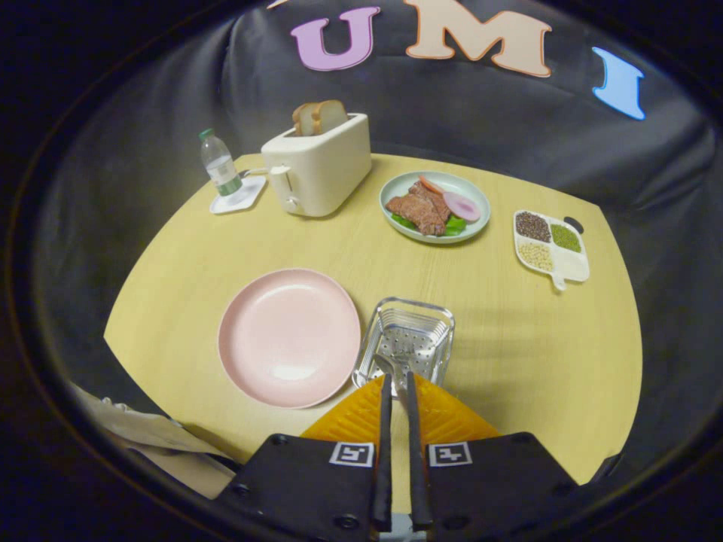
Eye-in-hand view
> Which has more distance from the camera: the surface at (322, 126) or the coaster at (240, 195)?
The coaster at (240, 195) is the farther one.
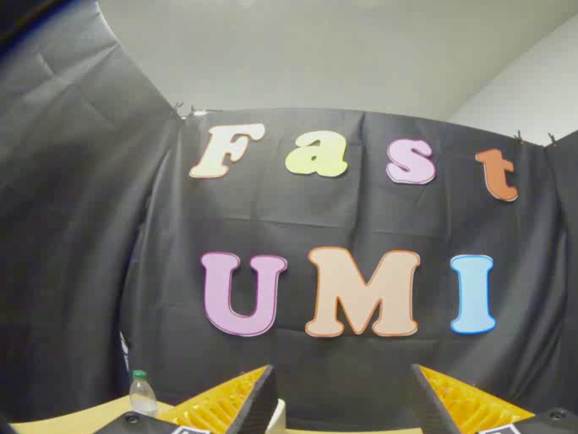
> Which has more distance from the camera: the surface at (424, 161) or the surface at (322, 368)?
The surface at (424, 161) is the farther one.
